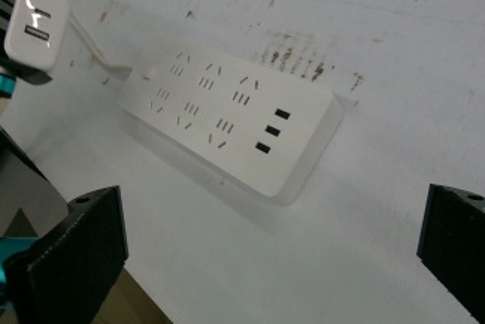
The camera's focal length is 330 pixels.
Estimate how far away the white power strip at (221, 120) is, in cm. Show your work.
Actual span ≈ 8.4 cm
Edges: (201, 155), (255, 64)
Span in the image = √((255 - 201)² + (155 - 64)²) = 106 px
Distance = focal length · actual span / span in the image = 330 · 8.4 / 106 = 26.2 cm
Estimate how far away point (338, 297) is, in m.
0.21
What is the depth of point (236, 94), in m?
0.26
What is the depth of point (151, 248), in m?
0.30
